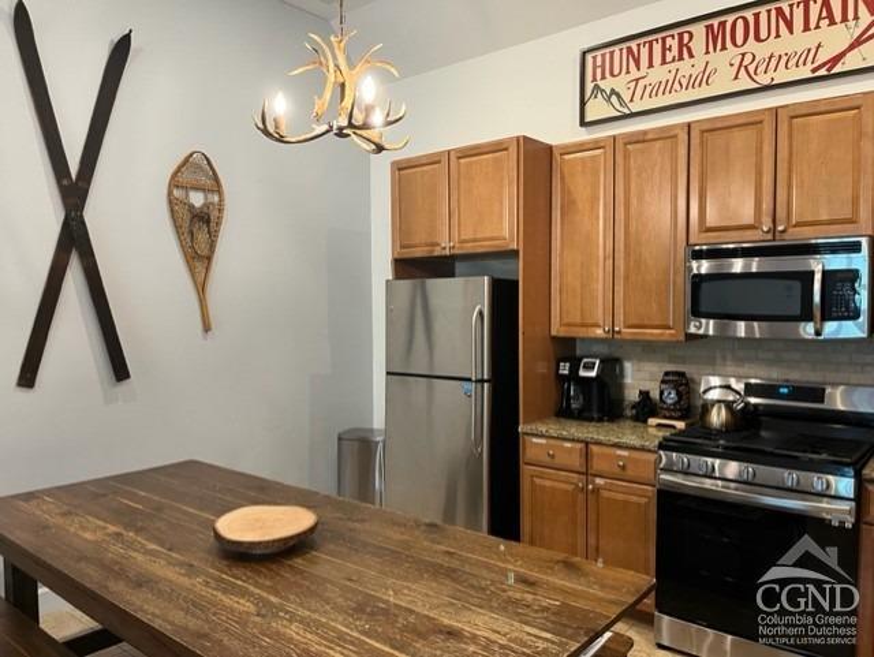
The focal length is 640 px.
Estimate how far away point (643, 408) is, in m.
3.29
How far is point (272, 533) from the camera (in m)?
1.80
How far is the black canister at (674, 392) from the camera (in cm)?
314.7
